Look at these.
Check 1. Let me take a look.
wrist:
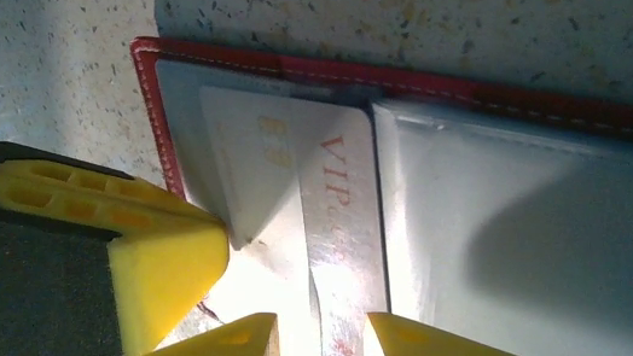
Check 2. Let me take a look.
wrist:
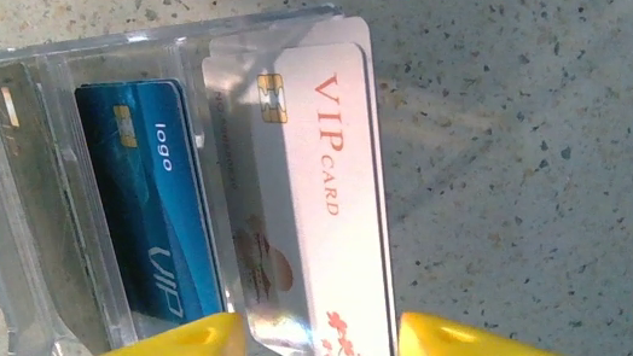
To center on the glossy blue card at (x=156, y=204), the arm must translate left.
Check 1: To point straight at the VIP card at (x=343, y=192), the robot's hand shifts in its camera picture up.
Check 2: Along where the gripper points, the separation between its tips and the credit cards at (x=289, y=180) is 1 inch.
